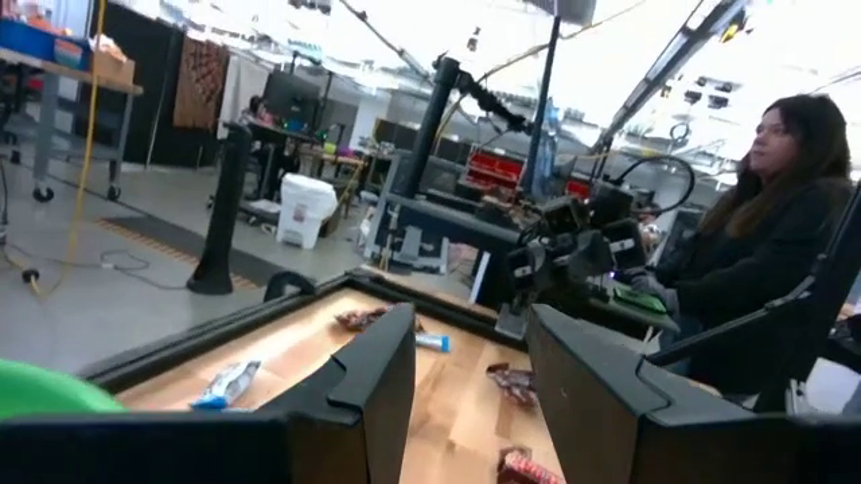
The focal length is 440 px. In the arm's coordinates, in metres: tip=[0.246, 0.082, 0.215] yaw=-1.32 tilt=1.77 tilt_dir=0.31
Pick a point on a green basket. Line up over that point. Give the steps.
Green basket: pixel (41, 390)
Where the gripper would land: below the picture
Offset right in the picture ≈ -0.148 m
Offset up in the picture ≈ 0.056 m
Picture right, in the arm's axes = (cos(yaw), sin(yaw)) = (cos(-1.32), sin(-1.32)) = (0.248, -0.969)
Picture up, in the arm's axes = (-sin(yaw), cos(yaw)) = (0.969, 0.248)
Move = offset right · picture right + offset up · picture up = -0.148 · (0.248, -0.969) + 0.056 · (0.969, 0.248) = (0.018, 0.157) m
Target = tip + move = (0.246, 0.082) + (0.018, 0.157) = (0.264, 0.239) m
Distance to move = √(0.018² + 0.157²) = 0.158 m
Already lined up (within 0.02 m)? 0.158 ≥ 0.02, so no
